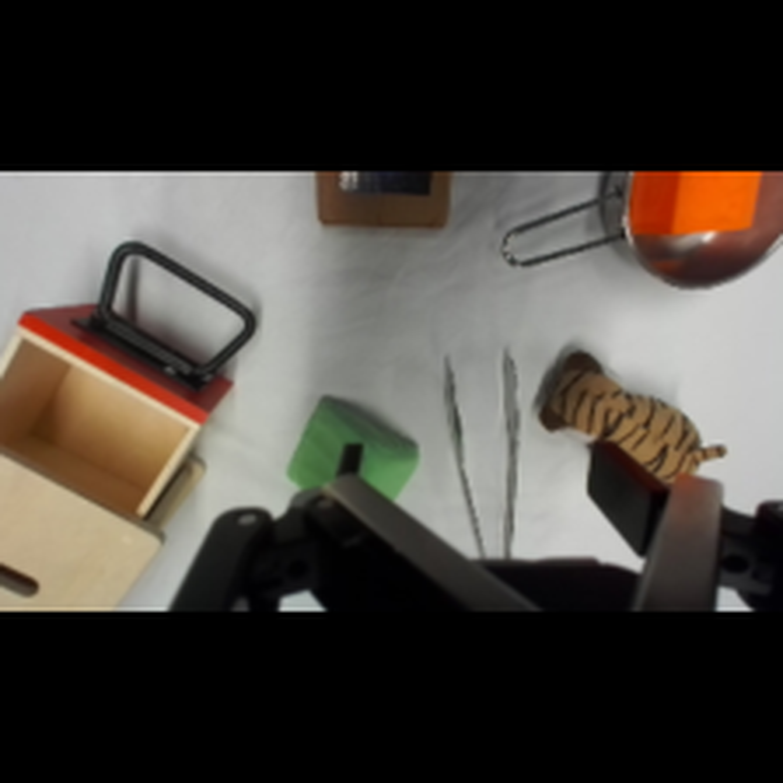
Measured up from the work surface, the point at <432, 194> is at 32 millimetres.
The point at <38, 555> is 105 millimetres above the work surface.
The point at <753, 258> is 39 millimetres above the work surface.
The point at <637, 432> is 60 millimetres above the work surface.
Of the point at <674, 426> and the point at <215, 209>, the point at <674, 426> is higher.
